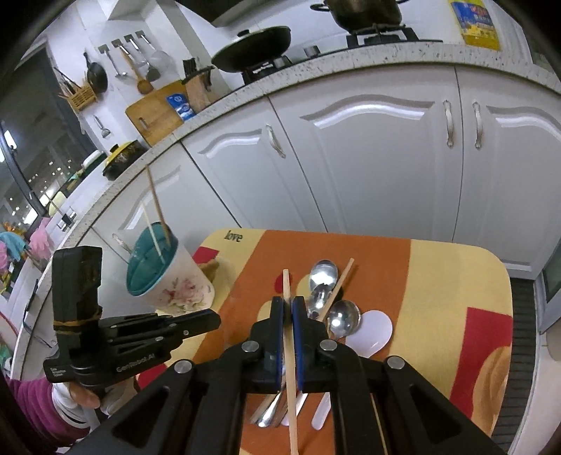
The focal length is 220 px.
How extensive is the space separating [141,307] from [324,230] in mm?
749

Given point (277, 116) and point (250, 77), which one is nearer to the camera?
point (277, 116)

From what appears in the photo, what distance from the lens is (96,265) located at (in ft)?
0.525

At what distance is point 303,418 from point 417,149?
53.9cm

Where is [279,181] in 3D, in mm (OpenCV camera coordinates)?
(-9, -221, 688)

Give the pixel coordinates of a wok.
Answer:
[255, 46]

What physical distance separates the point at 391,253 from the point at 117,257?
0.778 m

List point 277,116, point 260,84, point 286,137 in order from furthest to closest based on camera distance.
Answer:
point 286,137, point 277,116, point 260,84

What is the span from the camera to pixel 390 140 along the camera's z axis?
40.8 cm

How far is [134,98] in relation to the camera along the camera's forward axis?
704mm

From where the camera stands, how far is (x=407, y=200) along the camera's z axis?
50.7 cm

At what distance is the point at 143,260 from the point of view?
1.084ft

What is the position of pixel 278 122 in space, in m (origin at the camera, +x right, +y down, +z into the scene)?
(-0.010, -0.335, 0.505)

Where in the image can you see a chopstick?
(289,350)

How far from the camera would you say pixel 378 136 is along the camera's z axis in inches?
16.30

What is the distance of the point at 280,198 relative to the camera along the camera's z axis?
2.481ft

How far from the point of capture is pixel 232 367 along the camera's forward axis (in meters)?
0.067

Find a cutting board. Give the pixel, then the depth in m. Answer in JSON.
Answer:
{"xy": [157, 116], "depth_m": 0.819}

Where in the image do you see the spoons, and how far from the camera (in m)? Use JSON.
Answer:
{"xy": [323, 276], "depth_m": 0.276}

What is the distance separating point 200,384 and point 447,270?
0.930 ft

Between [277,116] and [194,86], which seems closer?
[277,116]
